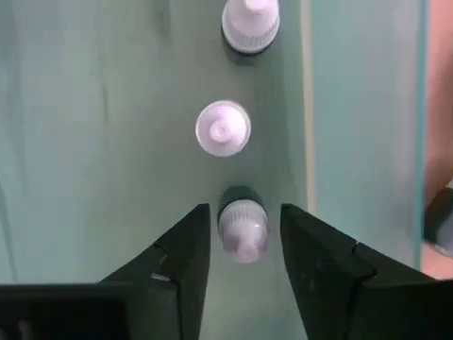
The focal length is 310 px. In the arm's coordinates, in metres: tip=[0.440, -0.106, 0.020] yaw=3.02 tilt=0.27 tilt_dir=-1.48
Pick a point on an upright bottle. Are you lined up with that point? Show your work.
Upright bottle: pixel (242, 227)
Where the gripper would land: (251, 219)
Offset right in the picture ≈ -0.003 m
Offset up in the picture ≈ 0.002 m
Picture right, in the arm's axes = (cos(yaw), sin(yaw)) = (cos(3.02), sin(3.02)) = (-0.993, 0.121)
Picture up, in the arm's axes = (-sin(yaw), cos(yaw)) = (-0.121, -0.993)
Move = offset right × picture right + offset up × picture up = -0.003 × (-0.993, 0.121) + 0.002 × (-0.121, -0.993) = (0.003, -0.002) m
New position = tip + move = (0.440, -0.106) + (0.003, -0.002) = (0.443, -0.108) m
Distance to move = √(0.003² + (-0.002)²) = 0.004 m
Lined up (within 0.02 m)? 0.004 < 0.02, so yes
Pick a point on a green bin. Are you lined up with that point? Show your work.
Green bin: pixel (63, 142)
Where the gripper would land: (251, 219)
Offset right in the picture ≈ -0.080 m
Offset up in the picture ≈ 0.027 m
Picture right, in the arm's axes = (cos(yaw), sin(yaw)) = (cos(3.02), sin(3.02)) = (-0.993, 0.121)
Picture up, in the arm's axes = (-sin(yaw), cos(yaw)) = (-0.121, -0.993)
Move = offset right × picture right + offset up × picture up = -0.080 × (-0.993, 0.121) + 0.027 × (-0.121, -0.993) = (0.076, -0.036) m
New position = tip + move = (0.440, -0.106) + (0.076, -0.036) = (0.516, -0.142) m
Distance to move = √(0.076² + (-0.036)²) = 0.084 m
Lined up (within 0.02 m)? 0.084 ≥ 0.02, so no
